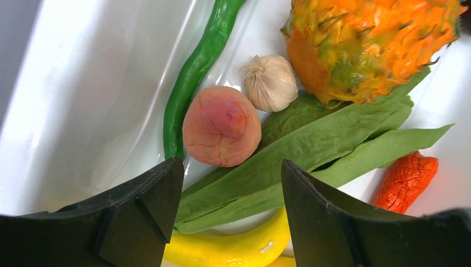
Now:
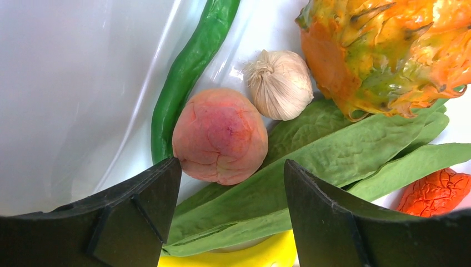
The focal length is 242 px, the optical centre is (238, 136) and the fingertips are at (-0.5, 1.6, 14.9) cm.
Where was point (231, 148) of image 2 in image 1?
[231, 130]
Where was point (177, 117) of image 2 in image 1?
[185, 110]
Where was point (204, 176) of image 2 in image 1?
[209, 158]
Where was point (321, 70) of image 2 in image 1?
[302, 68]
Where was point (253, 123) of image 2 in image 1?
[248, 112]
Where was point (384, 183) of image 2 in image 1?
[361, 163]
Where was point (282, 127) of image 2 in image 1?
[274, 119]
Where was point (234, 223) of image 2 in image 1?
[235, 199]
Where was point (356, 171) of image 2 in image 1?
[335, 151]
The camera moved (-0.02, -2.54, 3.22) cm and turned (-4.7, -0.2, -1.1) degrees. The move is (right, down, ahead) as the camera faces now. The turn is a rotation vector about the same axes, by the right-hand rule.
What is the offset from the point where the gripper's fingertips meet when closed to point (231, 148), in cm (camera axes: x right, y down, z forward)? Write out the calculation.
Same point in image 1: (231, 130)
Lens distortion: small
Corrected for the turn = (231, 130) rotated by (4.7, 0.2, 1.1) degrees = (232, 110)
Disparity in y = 110 - 148 = -38 px
Pixels from centre = 110 - 136 = -26 px
Depth = (focal length × move down - pixels from centre × move ahead) / disparity = (242 × (-2.54) - (-26) × 3.22) / (-38) = (-614.68 - (-83.72)) / (-38) = -530.96 / (-38) = 14.0 cm
Right of the camera = (x - centre x) × depth / focal length = (231 - 238) × 14.0 / 242 = -0.4 cm
Down from the camera = (y - centre y) × depth / focal length = (148 - 136) × 14.0 / 242 = 0.7 cm
Offset = (right, down, depth) - fingertips = (-0.4, 0.7, 14.0) - (-0.5, 1.6, 14.9) = (0.1, -0.9, -0.9) cm
Between the fingers? maybe
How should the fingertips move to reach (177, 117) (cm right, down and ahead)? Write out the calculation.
Same point in image 1: (185, 110)
Lens distortion: small
Corrected for the turn = (185, 110) rotated by (4.7, 0.2, 1.1) degrees = (186, 89)
Disparity in y = 89 - 117 = -28 px
Pixels from centre = 89 - 136 = -47 px
Depth = (focal length × move down - pixels from centre × move ahead) / disparity = (242 × (-2.54) - (-47) × 3.22) / (-28) = (-614.68 - (-151.34)) / (-28) = -463.34 / (-28) = 16.5 cm
Right of the camera = (x - centre x) × depth / focal length = (177 - 238) × 16.5 / 242 = -4.2 cm
Down from the camera = (y - centre y) × depth / focal length = (117 - 136) × 16.5 / 242 = -1.3 cm
Offset = (right, down, depth) - fingertips = (-4.2, -1.3, 16.5) - (-0.5, 1.6, 14.9) = (-3.7, -2.9, 1.6) cm
Between the fingers? no
